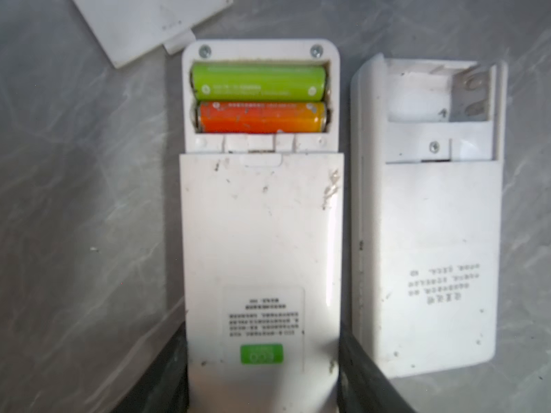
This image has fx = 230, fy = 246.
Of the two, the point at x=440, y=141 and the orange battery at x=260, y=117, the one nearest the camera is the orange battery at x=260, y=117.
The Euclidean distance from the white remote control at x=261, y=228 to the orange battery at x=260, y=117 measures 3 cm.
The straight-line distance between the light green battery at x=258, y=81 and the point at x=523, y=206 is 15 cm.
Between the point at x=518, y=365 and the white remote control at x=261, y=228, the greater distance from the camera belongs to the point at x=518, y=365.
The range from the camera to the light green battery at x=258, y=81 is 7 cm.
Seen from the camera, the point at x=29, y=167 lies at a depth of 8 cm.
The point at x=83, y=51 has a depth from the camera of 8 cm.
